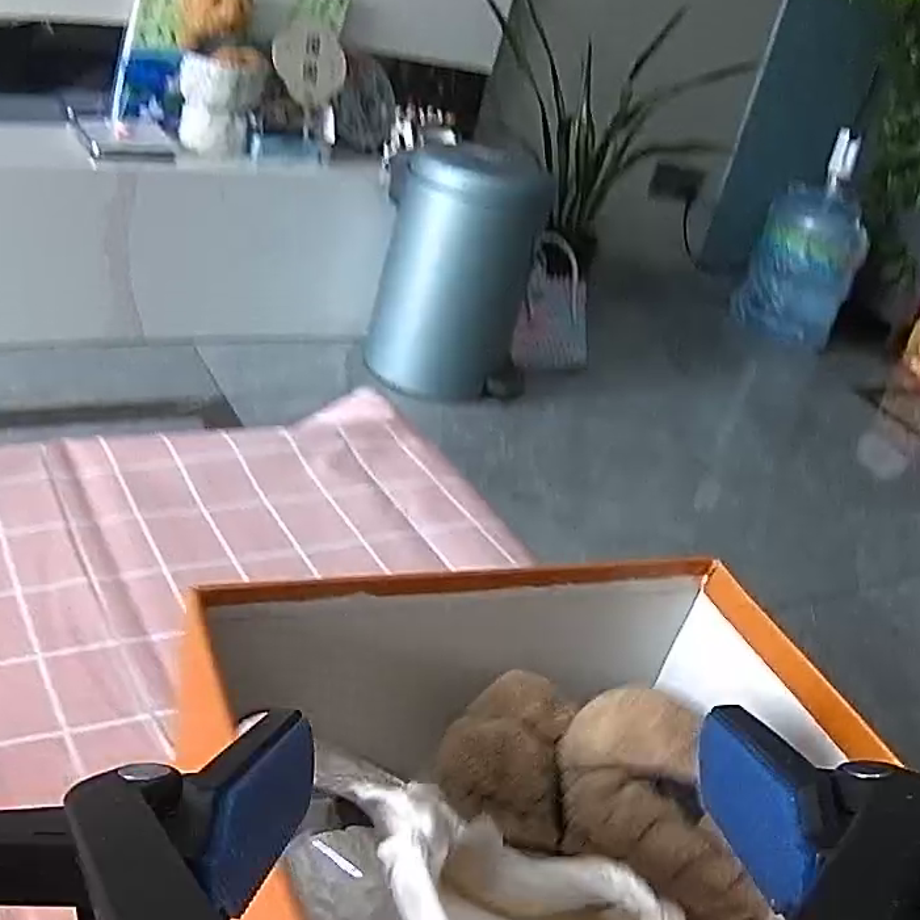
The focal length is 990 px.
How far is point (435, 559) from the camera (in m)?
0.547
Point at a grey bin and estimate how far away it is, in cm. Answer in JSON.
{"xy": [475, 208], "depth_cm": 150.1}
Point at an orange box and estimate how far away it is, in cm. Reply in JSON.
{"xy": [381, 663], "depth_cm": 34.5}
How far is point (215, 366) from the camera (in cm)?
155.6
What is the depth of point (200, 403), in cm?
145.5
